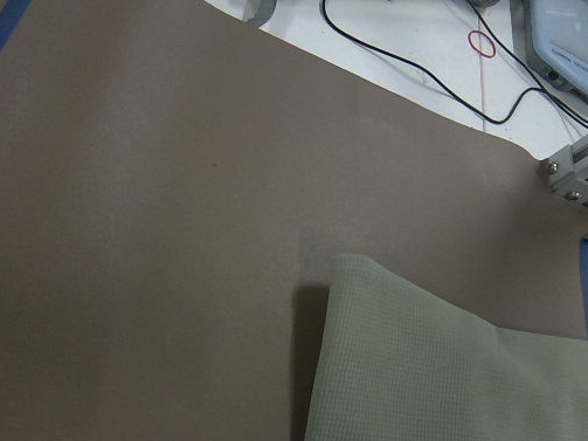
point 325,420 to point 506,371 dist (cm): 12.7
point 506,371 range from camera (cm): 31.5
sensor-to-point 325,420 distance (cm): 25.5
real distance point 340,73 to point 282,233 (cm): 13.8
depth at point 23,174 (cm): 25.1
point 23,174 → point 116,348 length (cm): 9.0
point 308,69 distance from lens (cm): 36.2
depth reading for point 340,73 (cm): 37.4
